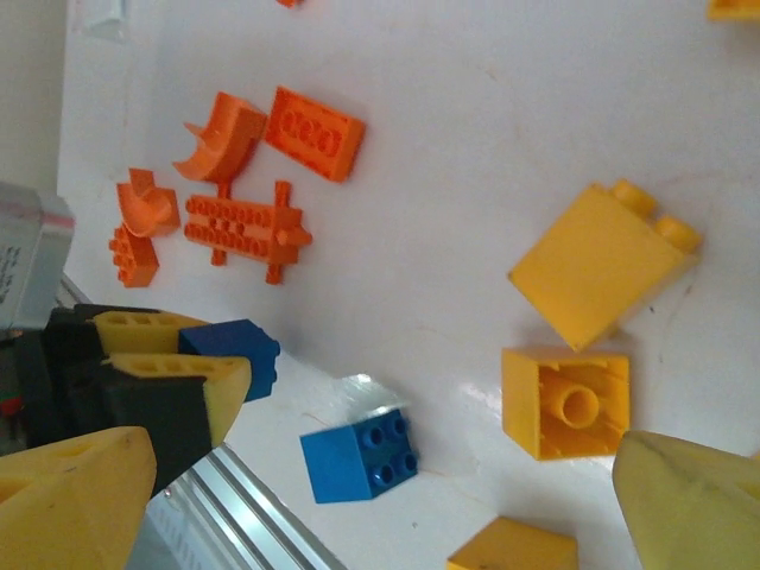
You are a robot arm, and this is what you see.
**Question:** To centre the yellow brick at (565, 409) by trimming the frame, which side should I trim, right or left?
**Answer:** Left

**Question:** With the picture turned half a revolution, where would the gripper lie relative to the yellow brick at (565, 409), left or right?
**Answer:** Right

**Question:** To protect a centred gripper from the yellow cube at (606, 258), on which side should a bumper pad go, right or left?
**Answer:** Right

